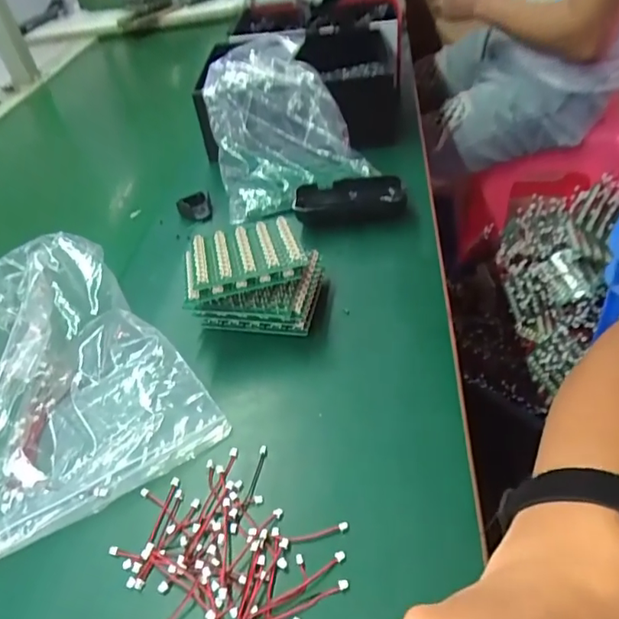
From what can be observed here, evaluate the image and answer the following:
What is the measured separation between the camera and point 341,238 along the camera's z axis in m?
0.525

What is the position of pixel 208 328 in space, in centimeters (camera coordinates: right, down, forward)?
(-8.4, 1.6, 43.3)

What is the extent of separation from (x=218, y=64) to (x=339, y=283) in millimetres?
354

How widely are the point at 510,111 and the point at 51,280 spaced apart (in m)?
1.007

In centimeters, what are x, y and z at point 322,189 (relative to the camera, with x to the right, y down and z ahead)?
(1.4, -12.8, 55.9)

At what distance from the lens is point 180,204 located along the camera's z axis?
56.7 centimetres

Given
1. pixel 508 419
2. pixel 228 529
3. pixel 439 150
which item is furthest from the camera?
pixel 439 150

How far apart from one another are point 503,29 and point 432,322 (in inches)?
40.51

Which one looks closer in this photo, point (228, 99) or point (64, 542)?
point (64, 542)

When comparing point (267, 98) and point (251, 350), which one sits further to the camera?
point (267, 98)

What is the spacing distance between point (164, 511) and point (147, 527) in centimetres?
2.0

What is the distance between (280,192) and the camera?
56.7 cm

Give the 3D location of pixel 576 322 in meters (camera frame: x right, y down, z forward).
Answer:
(0.426, 0.021, 0.832)

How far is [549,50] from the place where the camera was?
101.1 centimetres

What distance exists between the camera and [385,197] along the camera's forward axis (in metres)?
0.528

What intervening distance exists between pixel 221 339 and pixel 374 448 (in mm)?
158

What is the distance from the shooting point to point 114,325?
44.6cm

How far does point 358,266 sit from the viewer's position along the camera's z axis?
0.483 metres

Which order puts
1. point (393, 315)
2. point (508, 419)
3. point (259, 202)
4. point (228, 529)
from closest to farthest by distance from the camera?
point (228, 529), point (393, 315), point (259, 202), point (508, 419)

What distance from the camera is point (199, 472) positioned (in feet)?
1.109

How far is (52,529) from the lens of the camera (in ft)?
1.029

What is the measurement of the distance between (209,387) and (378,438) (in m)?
0.130

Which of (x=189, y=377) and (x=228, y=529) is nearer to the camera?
(x=228, y=529)
